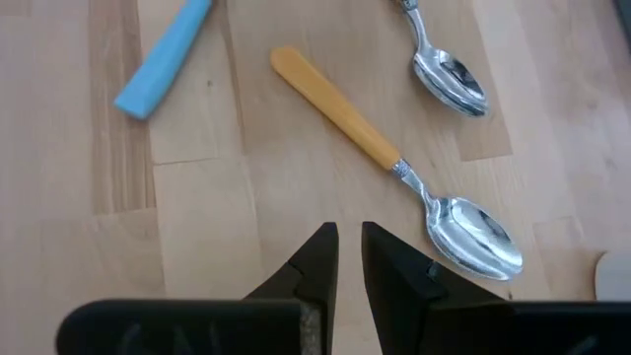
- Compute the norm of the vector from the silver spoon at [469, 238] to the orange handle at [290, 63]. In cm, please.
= 14.2
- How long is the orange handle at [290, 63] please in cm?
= 9.5
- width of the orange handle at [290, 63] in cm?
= 1.4
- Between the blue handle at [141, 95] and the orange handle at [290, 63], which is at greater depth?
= orange handle
